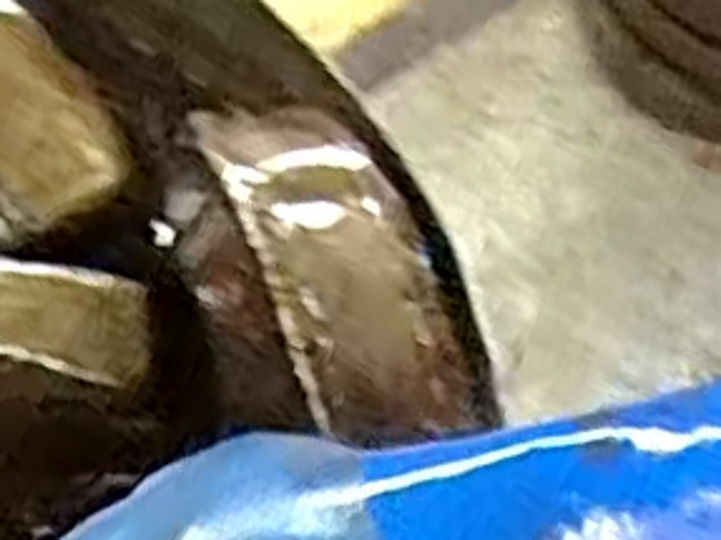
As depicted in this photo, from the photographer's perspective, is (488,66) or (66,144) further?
(488,66)

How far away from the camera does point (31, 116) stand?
58.1 cm

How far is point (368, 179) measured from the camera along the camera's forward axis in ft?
1.81

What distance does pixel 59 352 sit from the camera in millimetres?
525

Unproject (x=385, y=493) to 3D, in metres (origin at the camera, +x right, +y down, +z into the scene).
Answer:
(0.005, 0.047, 0.318)

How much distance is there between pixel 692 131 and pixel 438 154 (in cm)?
23.2

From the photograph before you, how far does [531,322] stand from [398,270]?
0.49 metres

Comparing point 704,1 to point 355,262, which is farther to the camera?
point 704,1

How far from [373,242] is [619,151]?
627mm

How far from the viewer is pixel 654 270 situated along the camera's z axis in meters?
1.07

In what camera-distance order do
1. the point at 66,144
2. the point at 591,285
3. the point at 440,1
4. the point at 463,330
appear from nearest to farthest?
the point at 463,330
the point at 66,144
the point at 591,285
the point at 440,1

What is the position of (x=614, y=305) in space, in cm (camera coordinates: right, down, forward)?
(17.5, 2.4, 104.1)

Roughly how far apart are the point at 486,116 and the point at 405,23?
13.5 cm

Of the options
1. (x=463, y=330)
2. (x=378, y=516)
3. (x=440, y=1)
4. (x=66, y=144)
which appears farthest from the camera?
(x=440, y=1)

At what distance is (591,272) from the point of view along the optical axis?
1056 mm

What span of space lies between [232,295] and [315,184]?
0.05 m

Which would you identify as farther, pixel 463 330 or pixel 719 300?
pixel 719 300

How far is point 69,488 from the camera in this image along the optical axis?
53.8 centimetres

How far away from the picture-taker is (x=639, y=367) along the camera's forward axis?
3.320ft

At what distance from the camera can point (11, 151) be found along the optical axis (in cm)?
57.5

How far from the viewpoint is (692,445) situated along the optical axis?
31.3 cm

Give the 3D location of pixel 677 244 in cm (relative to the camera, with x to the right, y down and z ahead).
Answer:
(22.8, -1.8, 109.4)

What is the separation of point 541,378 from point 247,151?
477 millimetres
